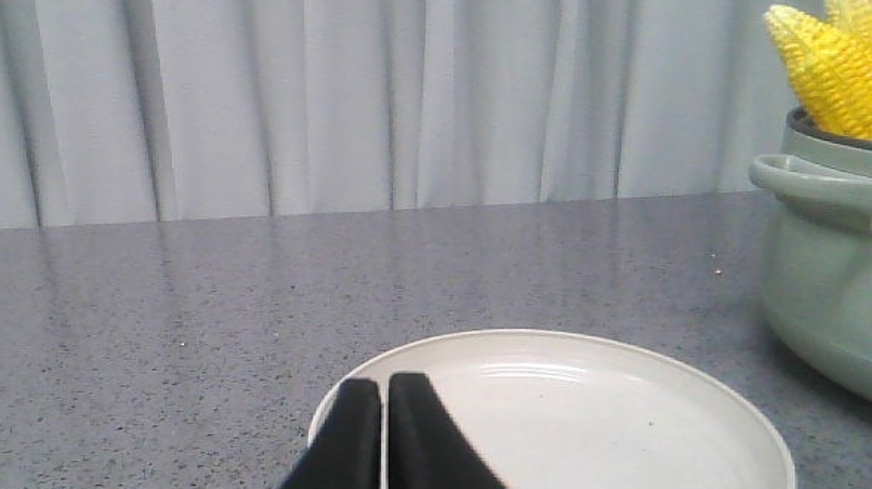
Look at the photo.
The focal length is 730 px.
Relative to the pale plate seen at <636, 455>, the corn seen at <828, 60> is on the right in the image.
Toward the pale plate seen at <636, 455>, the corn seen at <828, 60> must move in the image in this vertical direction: down.
